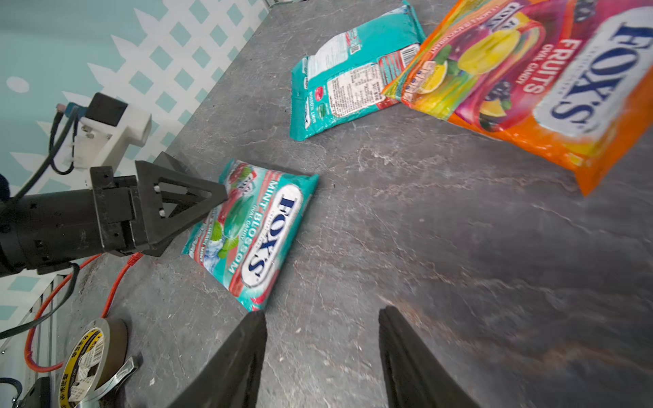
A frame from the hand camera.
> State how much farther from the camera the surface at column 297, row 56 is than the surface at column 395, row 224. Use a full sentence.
How much farther the surface at column 297, row 56 is than the surface at column 395, row 224 from the camera: 18.6 centimetres.
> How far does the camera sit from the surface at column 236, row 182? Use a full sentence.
The surface at column 236, row 182 appears at a camera distance of 27.8 centimetres.
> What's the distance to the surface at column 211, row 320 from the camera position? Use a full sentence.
The depth at the surface at column 211, row 320 is 24.2 centimetres.
